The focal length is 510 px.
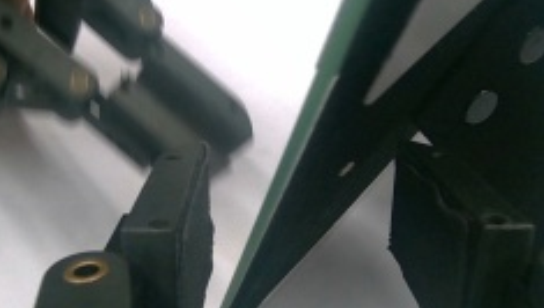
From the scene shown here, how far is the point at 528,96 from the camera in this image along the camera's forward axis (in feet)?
0.467

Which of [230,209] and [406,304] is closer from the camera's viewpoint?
[406,304]

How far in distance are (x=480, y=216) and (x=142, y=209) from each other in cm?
4.9

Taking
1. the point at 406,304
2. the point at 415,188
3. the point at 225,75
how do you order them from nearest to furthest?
the point at 415,188
the point at 406,304
the point at 225,75

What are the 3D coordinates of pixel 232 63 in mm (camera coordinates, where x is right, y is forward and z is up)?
(-20, 254, 46)

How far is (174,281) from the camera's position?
68 mm

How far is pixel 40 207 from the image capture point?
0.631 feet

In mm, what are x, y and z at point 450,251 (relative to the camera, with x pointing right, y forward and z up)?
(27, 78, -15)

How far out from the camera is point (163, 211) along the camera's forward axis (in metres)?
0.073

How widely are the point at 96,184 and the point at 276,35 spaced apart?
4.97 inches

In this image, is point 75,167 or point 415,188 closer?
point 415,188

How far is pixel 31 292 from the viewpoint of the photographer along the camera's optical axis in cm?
17.0

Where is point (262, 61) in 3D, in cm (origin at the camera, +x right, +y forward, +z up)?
(-0.5, 25.5, 4.7)

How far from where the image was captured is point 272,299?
171 mm

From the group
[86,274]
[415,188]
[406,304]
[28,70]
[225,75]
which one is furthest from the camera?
[225,75]

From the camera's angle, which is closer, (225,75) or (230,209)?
(230,209)

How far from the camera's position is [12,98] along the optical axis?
145 mm

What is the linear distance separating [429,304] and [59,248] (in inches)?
5.58

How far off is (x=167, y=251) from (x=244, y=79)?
0.185 m

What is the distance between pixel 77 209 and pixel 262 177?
0.241ft

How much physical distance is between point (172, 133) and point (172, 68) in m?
0.025

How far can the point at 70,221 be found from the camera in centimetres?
18.9

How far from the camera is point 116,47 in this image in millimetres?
164
